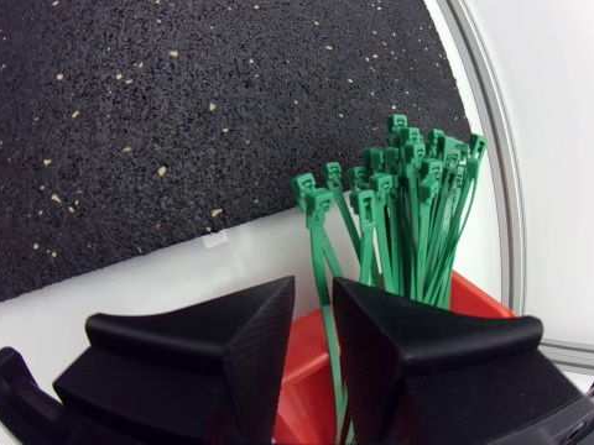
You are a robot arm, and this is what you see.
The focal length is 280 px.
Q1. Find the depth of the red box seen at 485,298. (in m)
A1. I'd estimate 0.136 m.

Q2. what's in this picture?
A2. a black two-fingered gripper is positioned over a red container holding a bunch of green cable ties, next to a dark speckled mat on a white surface.

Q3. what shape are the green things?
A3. long, thin strips with small blocky heads

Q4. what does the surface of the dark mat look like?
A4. it's rough and grainy, with light tan specks scattered over it.

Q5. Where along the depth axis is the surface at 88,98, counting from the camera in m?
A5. That's 0.112 m.

